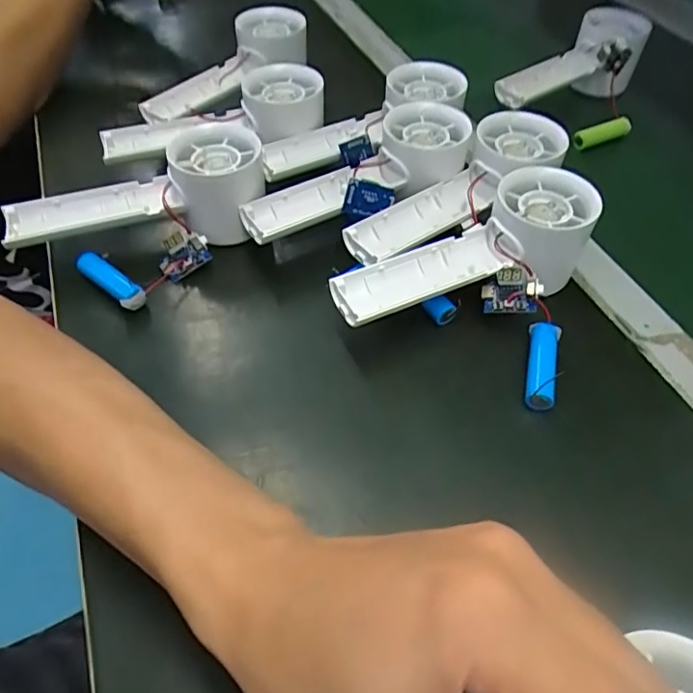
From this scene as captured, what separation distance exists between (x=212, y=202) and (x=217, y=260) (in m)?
0.041

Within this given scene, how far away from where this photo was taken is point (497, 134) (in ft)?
1.232

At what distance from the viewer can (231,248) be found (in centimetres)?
36.8

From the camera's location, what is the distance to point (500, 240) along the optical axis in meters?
0.322

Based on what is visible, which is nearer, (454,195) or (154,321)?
(154,321)

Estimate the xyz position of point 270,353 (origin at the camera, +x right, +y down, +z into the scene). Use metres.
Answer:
(-0.042, 0.004, 0.311)

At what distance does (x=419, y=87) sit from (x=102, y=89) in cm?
30.3

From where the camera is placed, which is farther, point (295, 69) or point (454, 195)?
point (295, 69)

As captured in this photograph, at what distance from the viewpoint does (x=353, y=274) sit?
31.1cm

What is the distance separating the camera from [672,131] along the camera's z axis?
0.591 m

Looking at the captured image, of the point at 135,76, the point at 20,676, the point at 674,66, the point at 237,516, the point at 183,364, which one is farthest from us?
the point at 135,76

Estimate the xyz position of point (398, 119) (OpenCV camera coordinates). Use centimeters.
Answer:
(3.5, -15.3, 37.7)

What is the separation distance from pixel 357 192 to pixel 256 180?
62 millimetres

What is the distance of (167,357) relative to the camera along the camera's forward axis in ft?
0.995

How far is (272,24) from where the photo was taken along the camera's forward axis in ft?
1.622

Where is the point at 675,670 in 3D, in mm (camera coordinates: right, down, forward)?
(102, 100, 174)

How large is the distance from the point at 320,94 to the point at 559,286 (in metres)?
0.215

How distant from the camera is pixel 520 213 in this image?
0.323 meters

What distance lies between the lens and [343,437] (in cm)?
29.9

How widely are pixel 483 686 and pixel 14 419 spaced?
7.53 inches

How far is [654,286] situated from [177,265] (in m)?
0.629

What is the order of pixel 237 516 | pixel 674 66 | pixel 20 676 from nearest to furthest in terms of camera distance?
pixel 237 516
pixel 20 676
pixel 674 66
